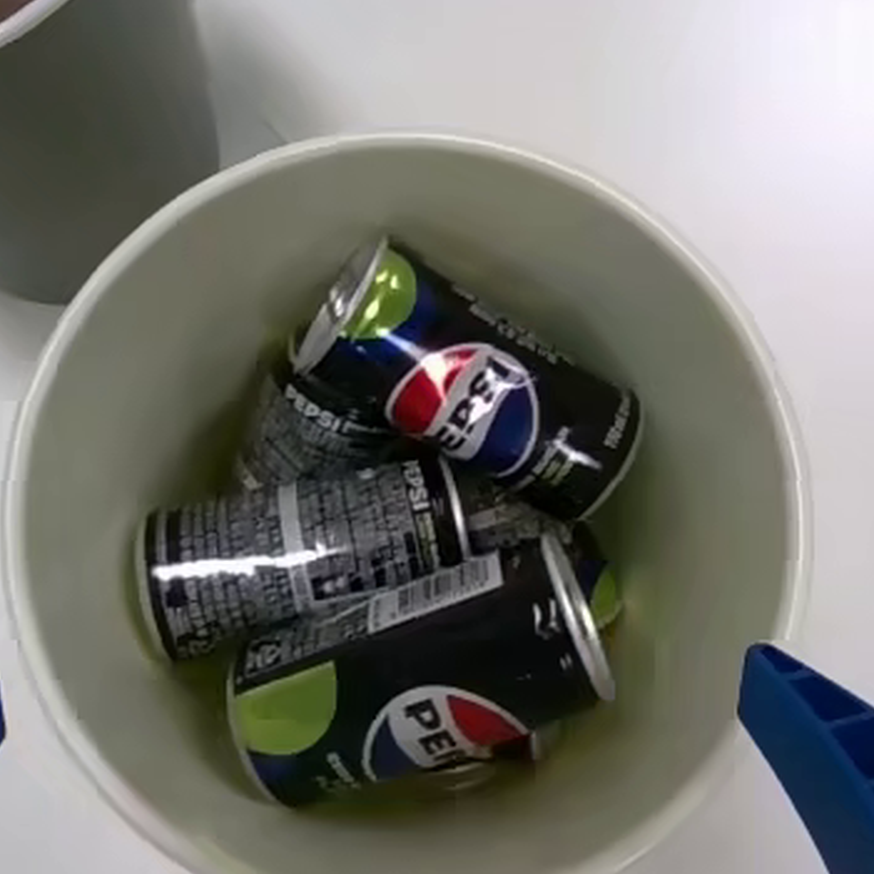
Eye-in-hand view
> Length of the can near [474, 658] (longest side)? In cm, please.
Probably 10.9 centimetres.
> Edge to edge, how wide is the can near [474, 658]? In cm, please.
5.2 centimetres, roughly.
